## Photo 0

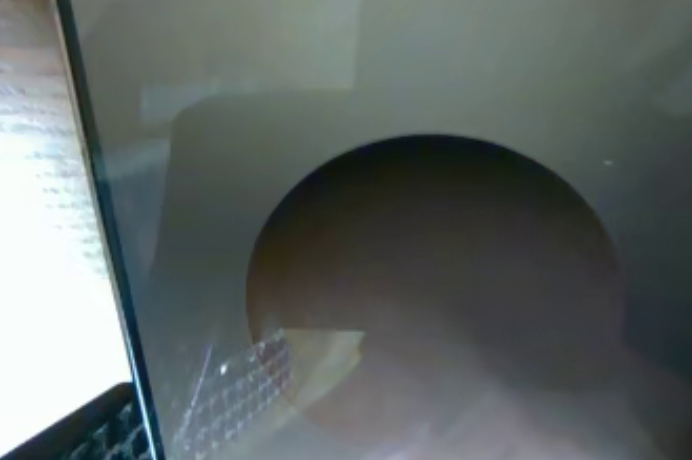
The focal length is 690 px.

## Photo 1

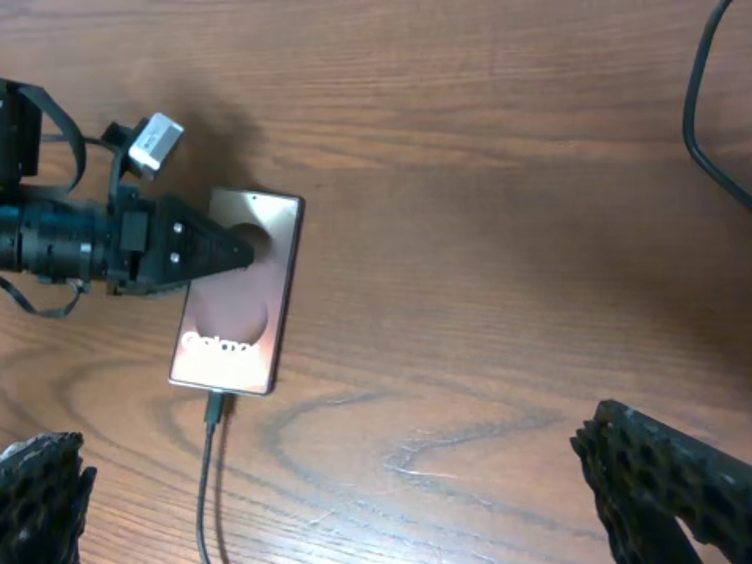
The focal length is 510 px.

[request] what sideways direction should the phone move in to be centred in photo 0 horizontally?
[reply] left
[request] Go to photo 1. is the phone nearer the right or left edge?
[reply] left
